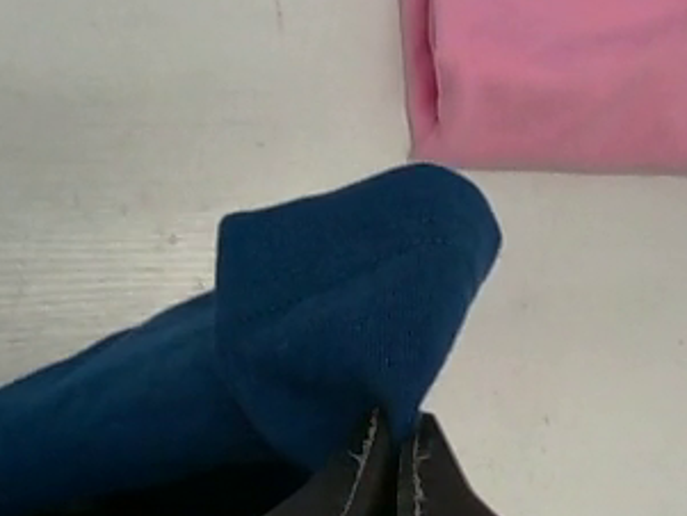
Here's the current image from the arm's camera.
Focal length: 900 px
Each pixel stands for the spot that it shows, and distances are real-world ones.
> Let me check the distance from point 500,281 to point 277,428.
It comes to 28 centimeters.
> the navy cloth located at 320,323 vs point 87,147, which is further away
Point 87,147, by depth.
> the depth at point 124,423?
Close to 20 centimeters.
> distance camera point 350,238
I'd estimate 16 centimeters.
